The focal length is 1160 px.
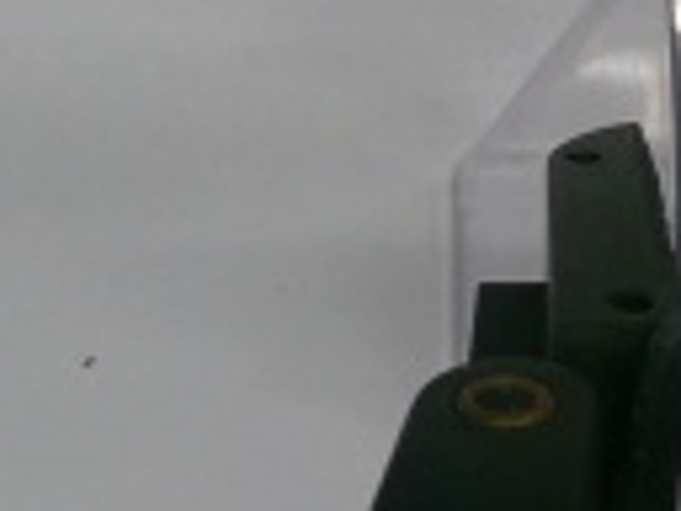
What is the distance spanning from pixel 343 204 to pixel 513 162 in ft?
0.098

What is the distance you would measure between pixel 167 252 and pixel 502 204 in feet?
0.182

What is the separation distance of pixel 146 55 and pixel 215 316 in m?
0.045

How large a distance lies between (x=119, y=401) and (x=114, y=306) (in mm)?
15

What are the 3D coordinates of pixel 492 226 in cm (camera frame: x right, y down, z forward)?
(2.6, -0.5, 19.9)

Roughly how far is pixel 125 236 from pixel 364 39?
0.052 metres

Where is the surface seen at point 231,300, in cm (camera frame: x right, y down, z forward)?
(-1.6, 0.7, 19.5)

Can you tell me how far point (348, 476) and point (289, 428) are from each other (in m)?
0.012

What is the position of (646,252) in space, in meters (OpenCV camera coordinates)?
(0.024, 0.000, 0.090)

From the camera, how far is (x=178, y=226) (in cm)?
19.6

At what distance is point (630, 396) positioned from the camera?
0.265 ft

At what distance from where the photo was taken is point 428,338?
19.7 cm

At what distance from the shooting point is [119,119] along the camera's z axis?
199mm

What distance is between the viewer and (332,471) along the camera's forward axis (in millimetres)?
192

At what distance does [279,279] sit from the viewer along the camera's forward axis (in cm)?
19.6

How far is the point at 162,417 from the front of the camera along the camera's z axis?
19.1cm

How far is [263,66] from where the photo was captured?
20.2 cm

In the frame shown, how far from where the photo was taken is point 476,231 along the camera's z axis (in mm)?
199
